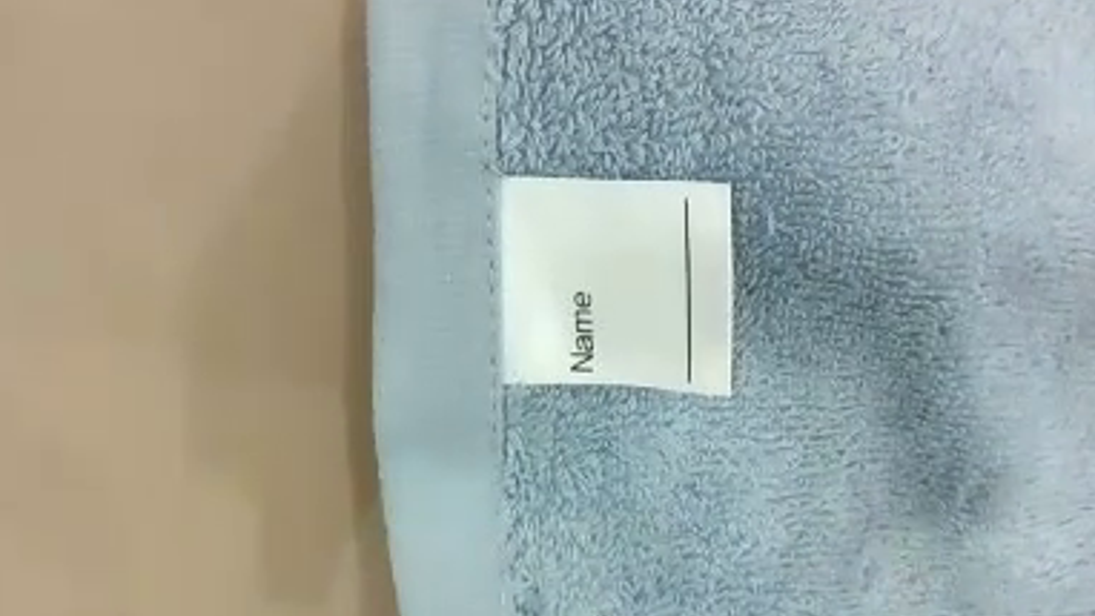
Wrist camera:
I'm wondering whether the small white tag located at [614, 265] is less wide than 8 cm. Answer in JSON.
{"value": true}

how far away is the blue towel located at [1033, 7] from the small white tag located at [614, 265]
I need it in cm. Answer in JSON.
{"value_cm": 8.1}

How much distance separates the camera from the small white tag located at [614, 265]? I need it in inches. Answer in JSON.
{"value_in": 5.9}

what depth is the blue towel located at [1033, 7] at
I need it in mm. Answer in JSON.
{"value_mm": 144}

